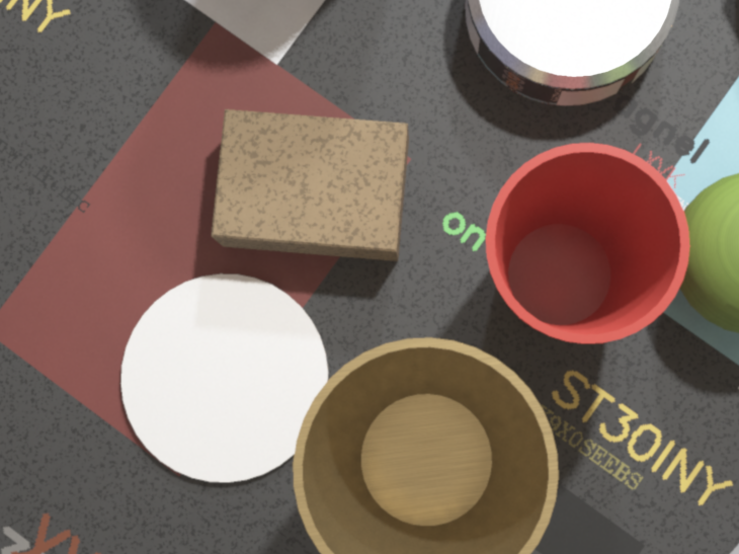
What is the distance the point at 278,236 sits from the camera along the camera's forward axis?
1.592ft

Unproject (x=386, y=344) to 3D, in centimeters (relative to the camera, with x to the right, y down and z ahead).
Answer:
(0.5, 2.2, 39.5)

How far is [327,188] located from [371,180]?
0.058 ft

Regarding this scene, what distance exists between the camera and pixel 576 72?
482 millimetres

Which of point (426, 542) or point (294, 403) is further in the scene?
point (294, 403)

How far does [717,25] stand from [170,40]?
23.3cm

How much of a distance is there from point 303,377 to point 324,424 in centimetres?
9.2

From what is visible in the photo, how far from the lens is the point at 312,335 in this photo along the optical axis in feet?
1.660

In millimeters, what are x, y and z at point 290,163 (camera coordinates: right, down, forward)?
(-32, -45, 488)

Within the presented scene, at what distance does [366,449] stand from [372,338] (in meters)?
0.046

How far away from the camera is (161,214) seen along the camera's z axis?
51.9 cm

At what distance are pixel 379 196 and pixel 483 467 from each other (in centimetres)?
11.8

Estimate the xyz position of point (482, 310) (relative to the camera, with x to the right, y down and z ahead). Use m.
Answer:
(0.047, 0.014, 0.508)

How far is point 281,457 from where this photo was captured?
501 mm

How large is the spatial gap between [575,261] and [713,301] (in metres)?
0.064

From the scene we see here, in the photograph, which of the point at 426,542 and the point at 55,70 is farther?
the point at 55,70

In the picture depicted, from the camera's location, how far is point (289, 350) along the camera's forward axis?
50.6 cm

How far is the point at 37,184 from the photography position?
52.4 centimetres

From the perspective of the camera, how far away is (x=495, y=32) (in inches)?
19.11

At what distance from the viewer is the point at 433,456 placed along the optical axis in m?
0.498
